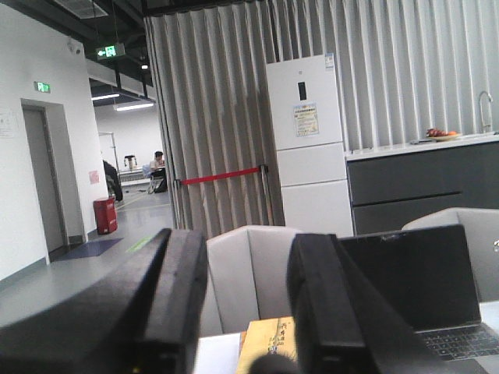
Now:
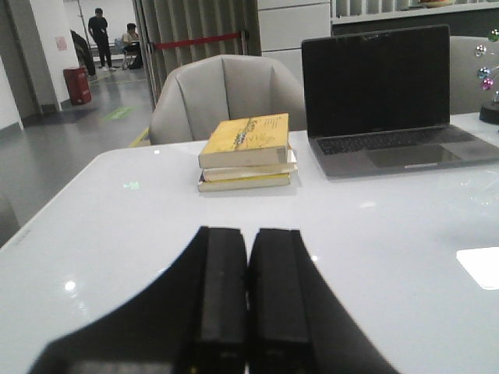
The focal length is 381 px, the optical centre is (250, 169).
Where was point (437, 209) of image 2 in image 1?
out of view
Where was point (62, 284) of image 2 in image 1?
out of view
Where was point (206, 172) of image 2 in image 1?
out of view
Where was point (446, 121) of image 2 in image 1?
[477, 318]
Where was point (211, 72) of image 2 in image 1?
[238, 245]
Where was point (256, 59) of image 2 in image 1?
[281, 230]
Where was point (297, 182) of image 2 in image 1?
out of view
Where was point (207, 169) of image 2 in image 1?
out of view
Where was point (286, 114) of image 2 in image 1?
hidden
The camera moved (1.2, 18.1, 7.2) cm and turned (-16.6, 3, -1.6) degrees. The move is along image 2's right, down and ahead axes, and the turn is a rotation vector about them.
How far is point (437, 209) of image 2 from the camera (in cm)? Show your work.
Same point in image 1: out of view, so can't triangulate
Estimated depth: about 50.8 cm
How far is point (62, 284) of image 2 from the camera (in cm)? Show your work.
Same point in image 1: out of view, so can't triangulate
Estimated depth: about 43.8 cm
